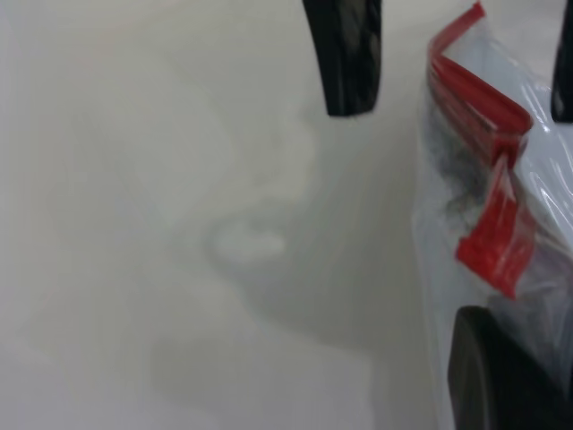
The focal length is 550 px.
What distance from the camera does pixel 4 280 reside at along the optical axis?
21.1 centimetres

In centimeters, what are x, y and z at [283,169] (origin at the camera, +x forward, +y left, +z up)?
(22.6, 0.4, 2.1)

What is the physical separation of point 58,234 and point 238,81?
0.325 ft

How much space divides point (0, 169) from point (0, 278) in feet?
0.155

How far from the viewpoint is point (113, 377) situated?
198 mm

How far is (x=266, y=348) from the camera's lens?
199 millimetres

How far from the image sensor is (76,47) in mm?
251

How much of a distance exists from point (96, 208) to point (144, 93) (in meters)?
0.057

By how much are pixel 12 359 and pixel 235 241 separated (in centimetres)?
9.0

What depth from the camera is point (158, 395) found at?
19.7cm

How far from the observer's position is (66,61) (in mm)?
248

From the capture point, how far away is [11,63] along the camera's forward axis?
0.249 metres

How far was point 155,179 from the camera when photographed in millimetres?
227

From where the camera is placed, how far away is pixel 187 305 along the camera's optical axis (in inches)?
8.18

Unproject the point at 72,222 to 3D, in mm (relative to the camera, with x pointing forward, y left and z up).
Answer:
(220, 87, 0)

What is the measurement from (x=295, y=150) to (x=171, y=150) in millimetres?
53

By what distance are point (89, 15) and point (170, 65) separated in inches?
1.92

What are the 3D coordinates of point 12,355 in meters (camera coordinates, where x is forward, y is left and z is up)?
(0.200, 0.101, -0.048)
